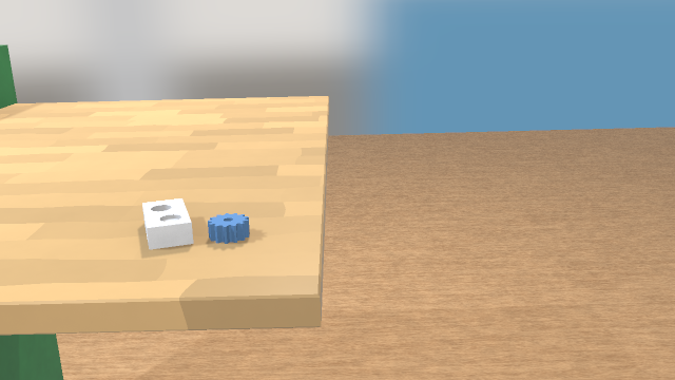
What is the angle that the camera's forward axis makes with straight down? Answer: 73 degrees
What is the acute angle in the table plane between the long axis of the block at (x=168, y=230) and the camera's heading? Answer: 18 degrees
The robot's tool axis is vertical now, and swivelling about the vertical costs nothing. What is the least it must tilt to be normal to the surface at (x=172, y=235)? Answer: 90 degrees
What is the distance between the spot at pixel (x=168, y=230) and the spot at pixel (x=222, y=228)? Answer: 5cm
